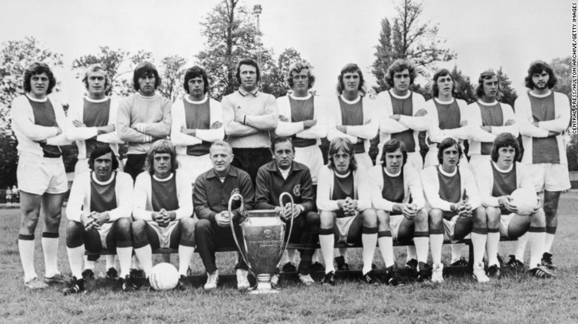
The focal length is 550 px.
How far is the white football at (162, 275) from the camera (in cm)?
489.1
